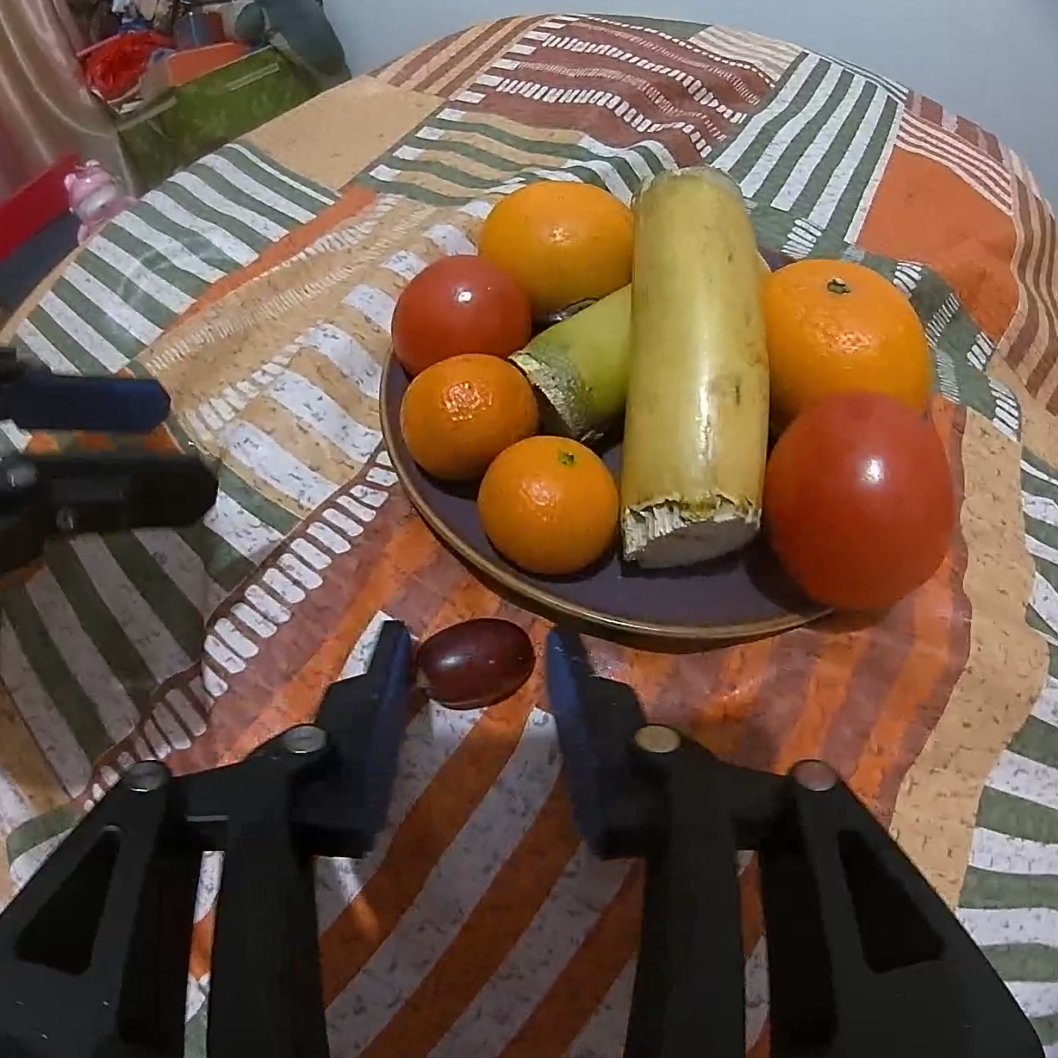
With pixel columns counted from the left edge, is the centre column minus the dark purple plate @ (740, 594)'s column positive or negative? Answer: negative
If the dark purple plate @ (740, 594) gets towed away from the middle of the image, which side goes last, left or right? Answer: left
